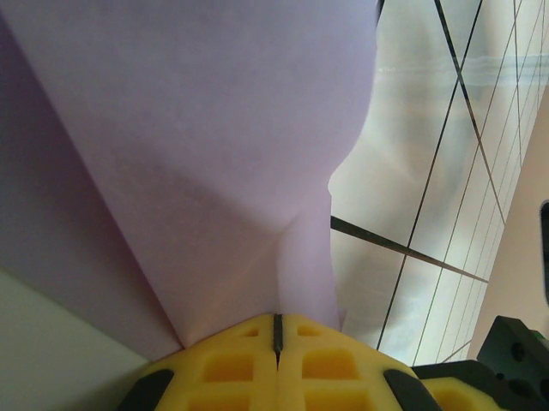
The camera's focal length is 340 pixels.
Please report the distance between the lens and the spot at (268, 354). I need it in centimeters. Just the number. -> 7.0
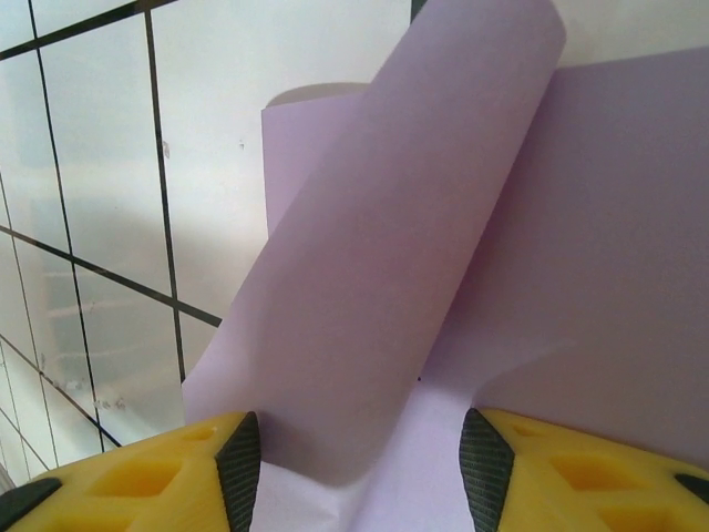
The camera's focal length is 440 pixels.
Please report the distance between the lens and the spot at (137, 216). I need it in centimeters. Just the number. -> 16.8
